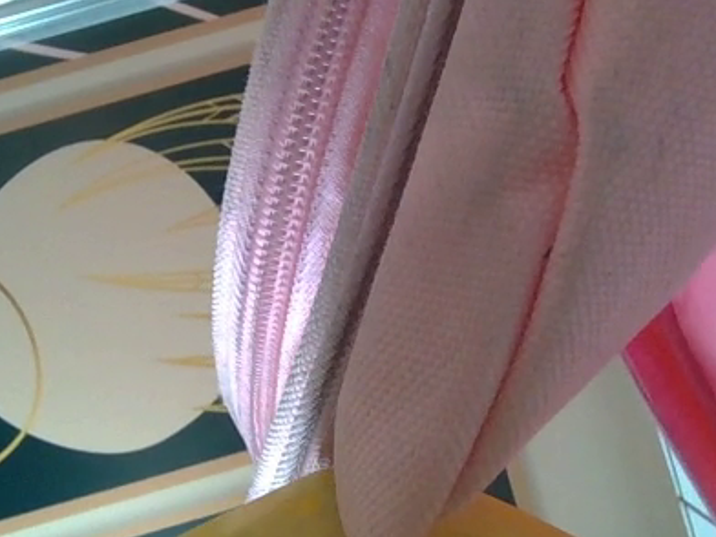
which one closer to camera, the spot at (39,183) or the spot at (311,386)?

spot at (311,386)

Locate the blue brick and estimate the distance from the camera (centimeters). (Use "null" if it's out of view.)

null

